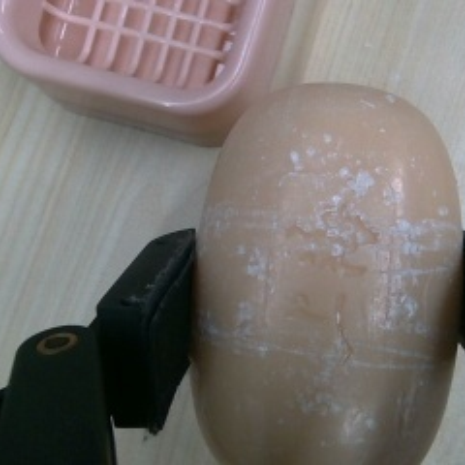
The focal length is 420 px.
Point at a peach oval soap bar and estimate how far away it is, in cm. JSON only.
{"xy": [328, 281], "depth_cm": 7.2}
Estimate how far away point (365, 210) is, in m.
0.074
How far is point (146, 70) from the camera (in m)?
0.134
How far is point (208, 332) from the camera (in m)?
0.077
